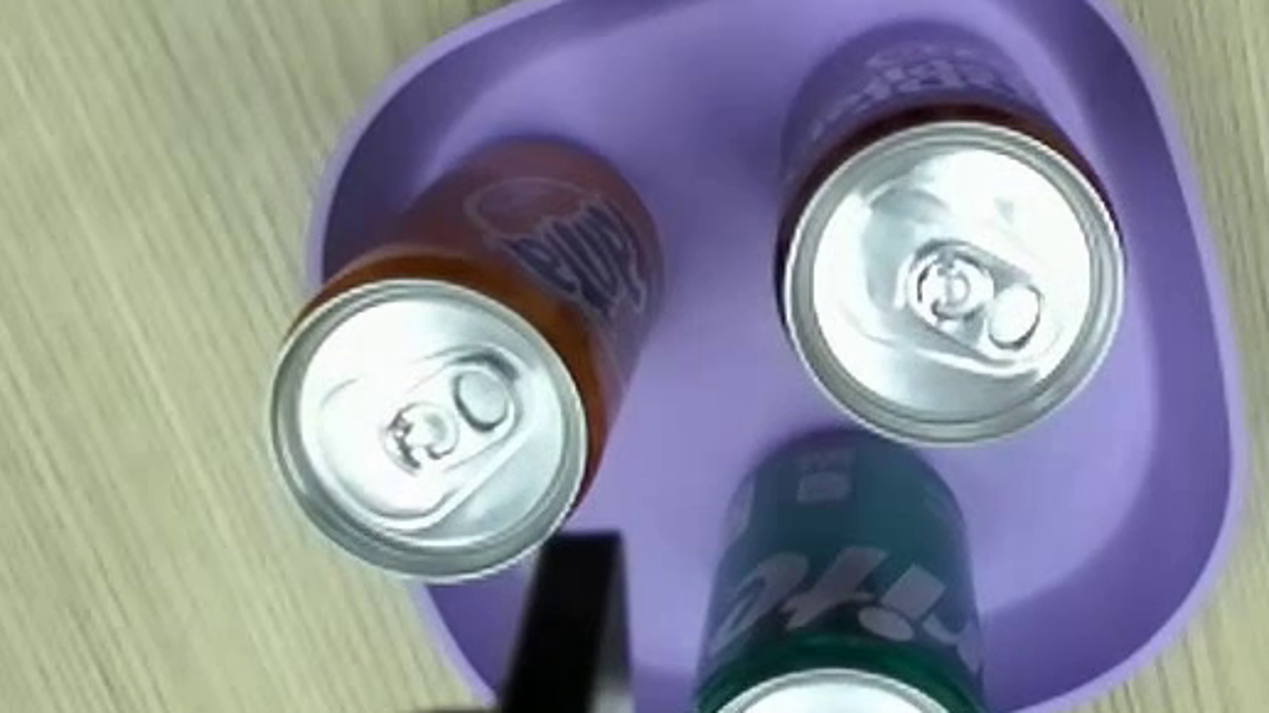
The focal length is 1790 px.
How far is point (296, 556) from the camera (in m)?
0.427
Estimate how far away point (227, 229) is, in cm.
40.0
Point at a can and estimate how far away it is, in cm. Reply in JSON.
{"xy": [456, 357], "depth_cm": 29.3}
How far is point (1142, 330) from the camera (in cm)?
39.9
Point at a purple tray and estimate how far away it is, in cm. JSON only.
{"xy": [652, 57], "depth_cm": 38.1}
